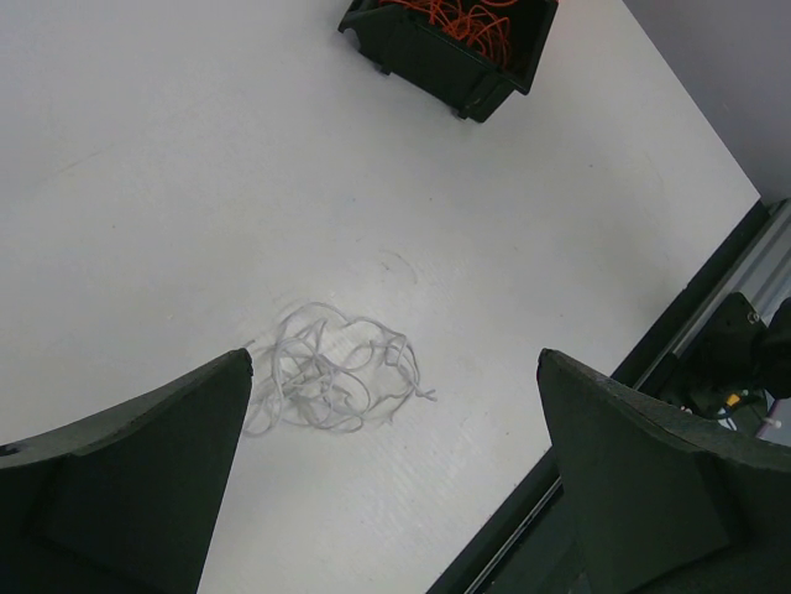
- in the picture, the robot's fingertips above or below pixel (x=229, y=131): below
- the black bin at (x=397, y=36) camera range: 43.3 centimetres
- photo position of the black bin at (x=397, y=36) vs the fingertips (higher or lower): higher
